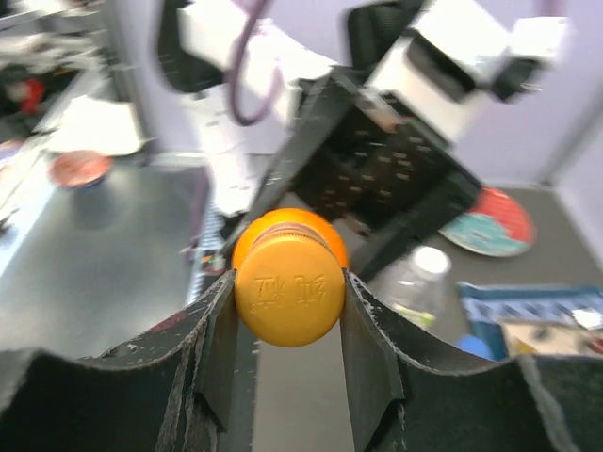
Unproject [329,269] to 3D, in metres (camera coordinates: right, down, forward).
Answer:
(0.009, 0.014, 0.125)

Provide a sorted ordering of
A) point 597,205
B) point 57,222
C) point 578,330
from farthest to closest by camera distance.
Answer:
point 597,205, point 57,222, point 578,330

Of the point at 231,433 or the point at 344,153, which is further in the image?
the point at 231,433

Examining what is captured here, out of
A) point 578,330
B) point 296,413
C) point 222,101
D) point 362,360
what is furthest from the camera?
point 578,330

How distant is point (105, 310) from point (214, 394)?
617mm

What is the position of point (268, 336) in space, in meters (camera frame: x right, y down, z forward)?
(-0.011, 0.036, 0.124)

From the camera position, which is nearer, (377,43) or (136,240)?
(377,43)

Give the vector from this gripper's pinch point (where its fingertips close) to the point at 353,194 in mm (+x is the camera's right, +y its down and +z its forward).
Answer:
(38, -43, 93)

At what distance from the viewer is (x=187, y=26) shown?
0.400 metres

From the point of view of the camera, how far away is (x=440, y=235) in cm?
78.7

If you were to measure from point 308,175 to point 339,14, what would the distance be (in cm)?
55.6

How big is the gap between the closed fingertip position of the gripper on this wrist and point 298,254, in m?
0.028

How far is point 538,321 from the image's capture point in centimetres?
66.2

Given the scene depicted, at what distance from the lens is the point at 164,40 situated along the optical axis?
0.429 metres

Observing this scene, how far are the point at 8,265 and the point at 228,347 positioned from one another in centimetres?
75.0

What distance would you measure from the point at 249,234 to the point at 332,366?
0.481 meters

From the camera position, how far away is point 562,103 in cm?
81.0

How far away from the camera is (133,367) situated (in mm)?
56

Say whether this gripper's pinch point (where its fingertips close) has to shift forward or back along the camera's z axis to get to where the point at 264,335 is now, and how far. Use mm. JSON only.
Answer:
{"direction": "back", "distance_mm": 25}

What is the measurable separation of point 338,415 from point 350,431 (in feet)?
0.089

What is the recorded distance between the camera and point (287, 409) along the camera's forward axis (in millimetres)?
546

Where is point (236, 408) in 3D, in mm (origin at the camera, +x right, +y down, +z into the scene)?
(-95, 264, 540)

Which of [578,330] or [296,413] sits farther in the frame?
[578,330]

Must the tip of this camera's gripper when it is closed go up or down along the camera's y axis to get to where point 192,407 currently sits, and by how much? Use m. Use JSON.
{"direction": "down", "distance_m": 0.017}

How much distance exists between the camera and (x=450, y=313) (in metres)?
0.669

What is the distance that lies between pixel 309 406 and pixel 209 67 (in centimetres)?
49.3

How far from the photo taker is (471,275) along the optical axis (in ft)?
2.386
